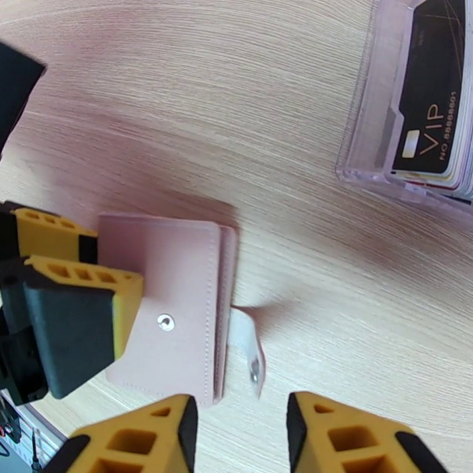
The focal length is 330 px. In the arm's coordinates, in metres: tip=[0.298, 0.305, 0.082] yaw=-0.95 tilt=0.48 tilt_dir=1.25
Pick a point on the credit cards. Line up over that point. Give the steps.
Credit cards: pixel (433, 93)
Going straight down, the gripper lands at: (285, 327)
Offset right in the picture ≈ 0.062 m
Offset up in the picture ≈ 0.099 m
Picture right, in the arm's axes = (cos(yaw), sin(yaw)) = (cos(-0.95), sin(-0.95)) = (0.582, -0.813)
Picture up, in the arm's axes = (-sin(yaw), cos(yaw)) = (0.813, 0.582)
Move = offset right × picture right + offset up × picture up = 0.062 × (0.582, -0.813) + 0.099 × (0.813, 0.582) = (0.117, 0.007) m
New position = tip + move = (0.298, 0.305) + (0.117, 0.007) = (0.415, 0.312) m
Length of the move = √(0.117² + 0.007²) = 0.117 m
Lined up before moving (within 0.02 m)? 0.117 ≥ 0.02, so no
